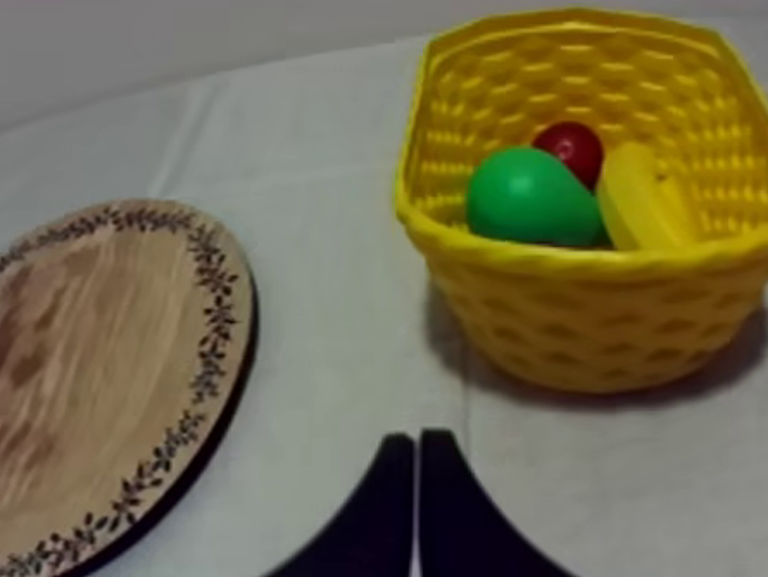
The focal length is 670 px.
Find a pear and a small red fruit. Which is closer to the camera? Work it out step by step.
Pear: at (530, 197), depth ≈ 33.6 cm
Small red fruit: at (573, 147), depth ≈ 38.4 cm
Compare the depths: 33.6 < 38.4
Closer: pear
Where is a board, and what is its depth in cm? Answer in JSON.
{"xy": [49, 391], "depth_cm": 35.0}
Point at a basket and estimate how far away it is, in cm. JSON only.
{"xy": [601, 330], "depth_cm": 26.3}
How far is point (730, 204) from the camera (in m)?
0.33
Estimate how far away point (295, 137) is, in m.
0.50
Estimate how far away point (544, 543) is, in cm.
26.5
